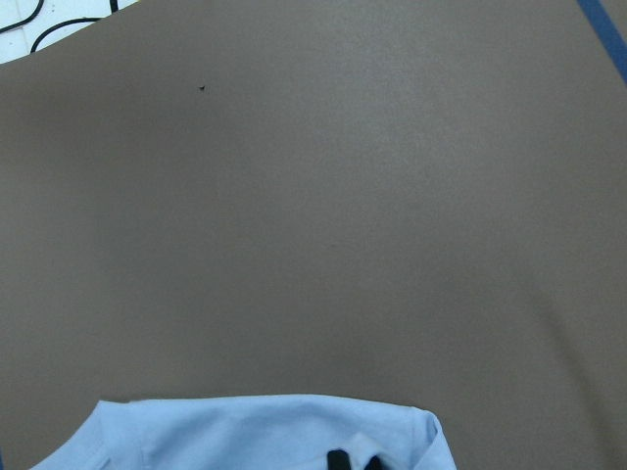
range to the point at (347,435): 9 in
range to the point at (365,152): 10 in
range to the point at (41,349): 10 in
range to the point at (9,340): 10 in
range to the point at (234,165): 10 in
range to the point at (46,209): 11 in
